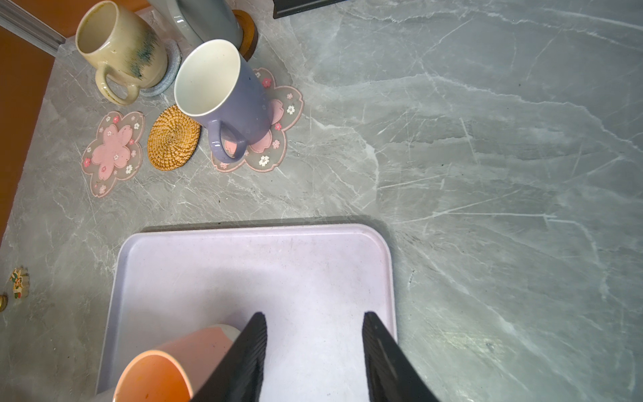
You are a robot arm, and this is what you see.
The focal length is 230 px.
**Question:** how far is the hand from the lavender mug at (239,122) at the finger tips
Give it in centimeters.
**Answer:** 22.7

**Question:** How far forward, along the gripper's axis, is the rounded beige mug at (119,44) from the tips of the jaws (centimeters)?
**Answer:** 30.6

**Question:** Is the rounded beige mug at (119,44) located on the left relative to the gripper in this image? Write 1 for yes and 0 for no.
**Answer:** 1

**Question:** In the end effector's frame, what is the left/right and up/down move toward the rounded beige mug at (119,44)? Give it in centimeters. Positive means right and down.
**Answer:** (-27.7, -12.5)

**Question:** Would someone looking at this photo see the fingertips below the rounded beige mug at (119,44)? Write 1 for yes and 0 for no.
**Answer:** 1

